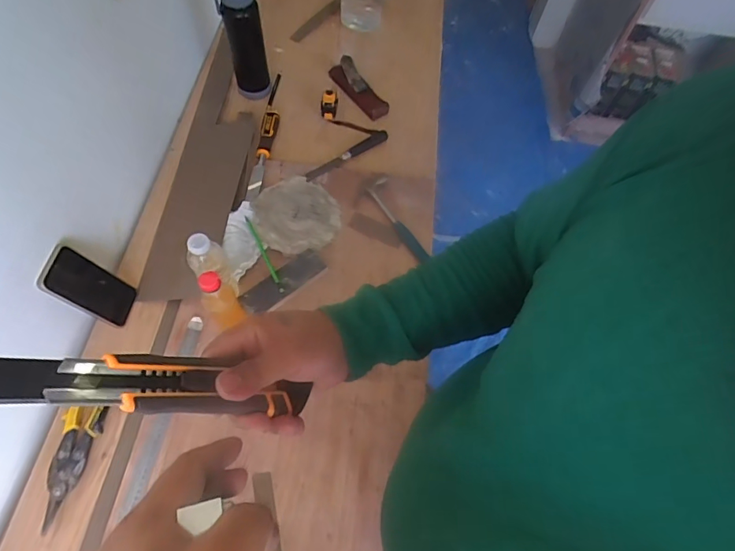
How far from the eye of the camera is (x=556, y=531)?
21.4cm

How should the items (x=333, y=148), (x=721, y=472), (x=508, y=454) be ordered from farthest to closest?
1. (x=333, y=148)
2. (x=508, y=454)
3. (x=721, y=472)

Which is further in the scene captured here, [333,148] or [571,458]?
[333,148]

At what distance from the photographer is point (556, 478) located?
22.2cm

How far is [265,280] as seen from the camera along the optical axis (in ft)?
2.807

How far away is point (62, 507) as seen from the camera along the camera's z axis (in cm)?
68.4

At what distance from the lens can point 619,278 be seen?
222mm

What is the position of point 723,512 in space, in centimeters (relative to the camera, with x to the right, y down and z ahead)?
(12.5, 8.3, 16.0)

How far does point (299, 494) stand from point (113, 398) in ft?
1.658

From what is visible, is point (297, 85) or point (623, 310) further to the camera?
point (297, 85)

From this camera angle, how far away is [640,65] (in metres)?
1.771

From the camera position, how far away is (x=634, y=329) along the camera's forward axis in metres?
0.207

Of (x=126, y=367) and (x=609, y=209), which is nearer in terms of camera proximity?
(x=609, y=209)

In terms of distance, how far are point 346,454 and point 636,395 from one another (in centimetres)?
62.0

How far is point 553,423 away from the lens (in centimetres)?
23.0

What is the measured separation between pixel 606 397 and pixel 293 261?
733 mm

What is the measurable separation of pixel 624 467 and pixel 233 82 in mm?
1168

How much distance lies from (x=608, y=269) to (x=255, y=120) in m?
1.001

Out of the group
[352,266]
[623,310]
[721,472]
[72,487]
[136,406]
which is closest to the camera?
[721,472]

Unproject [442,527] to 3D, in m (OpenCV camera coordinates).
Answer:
(0.048, 0.163, 0.295)

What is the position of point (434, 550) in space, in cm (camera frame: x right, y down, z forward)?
(4.5, 18.2, 30.3)

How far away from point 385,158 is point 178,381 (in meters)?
0.825

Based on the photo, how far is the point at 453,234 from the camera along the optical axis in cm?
176.1
